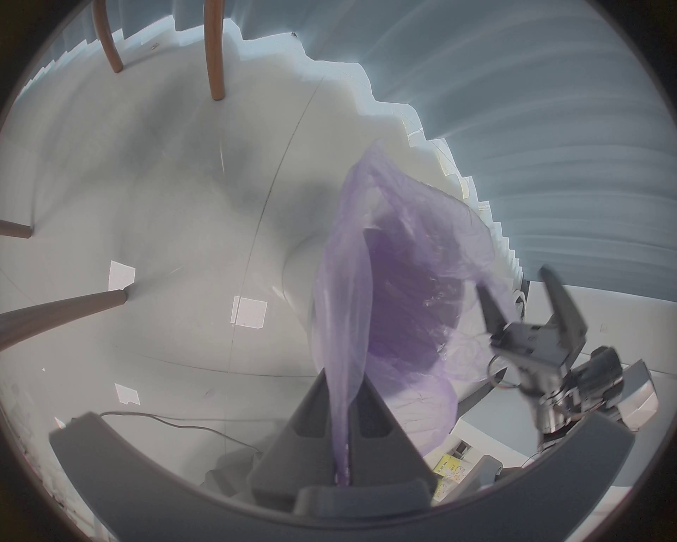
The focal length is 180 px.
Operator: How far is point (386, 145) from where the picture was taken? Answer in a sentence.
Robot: The distance between the camera and point (386, 145) comes out to 17.1 inches.
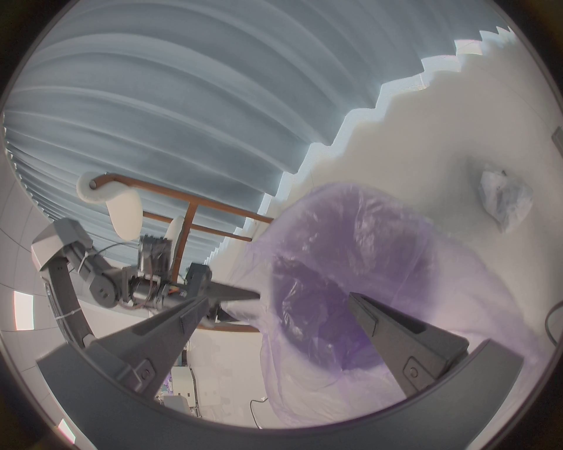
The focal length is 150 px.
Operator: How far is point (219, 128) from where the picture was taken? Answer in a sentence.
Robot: The distance between the camera and point (219, 128) comes out to 17.8 inches.
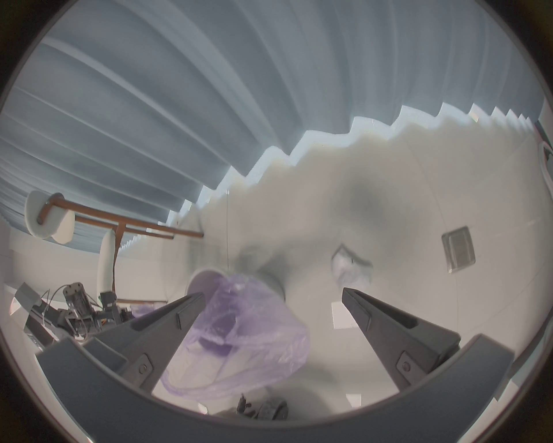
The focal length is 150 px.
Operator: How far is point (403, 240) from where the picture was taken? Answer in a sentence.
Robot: The distance between the camera and point (403, 240) comes out to 13.0 inches.
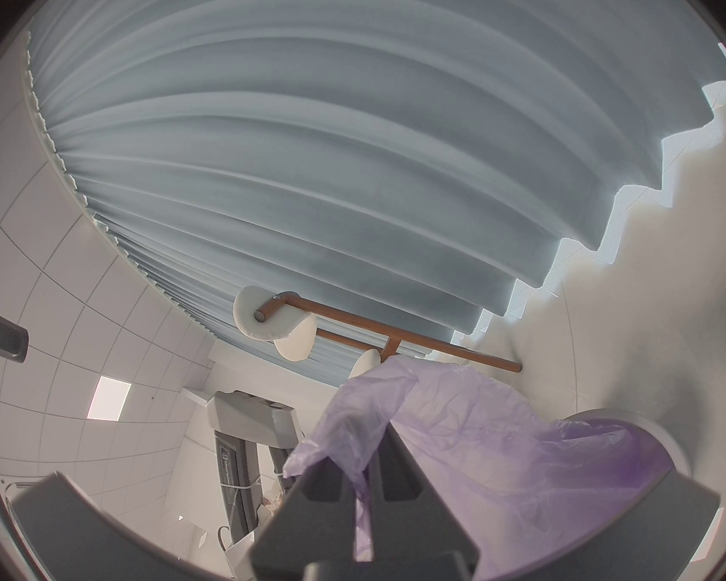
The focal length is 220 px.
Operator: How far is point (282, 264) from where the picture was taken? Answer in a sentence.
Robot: The distance between the camera and point (282, 264) comes out to 32.8 inches.
